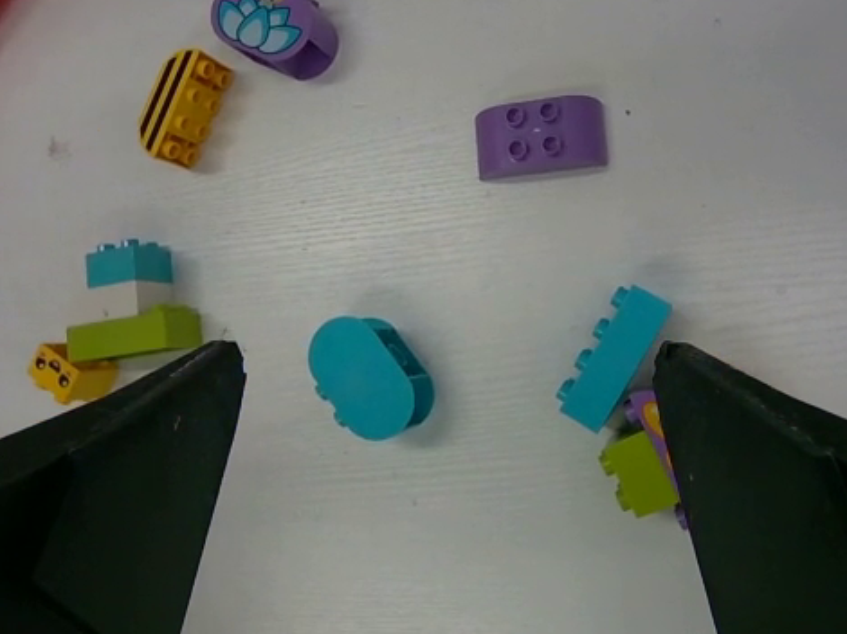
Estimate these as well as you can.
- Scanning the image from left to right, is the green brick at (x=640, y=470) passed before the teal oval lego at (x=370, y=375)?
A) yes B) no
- B)
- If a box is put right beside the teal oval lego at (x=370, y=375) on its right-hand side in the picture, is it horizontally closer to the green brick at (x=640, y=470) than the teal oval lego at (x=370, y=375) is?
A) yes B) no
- A)
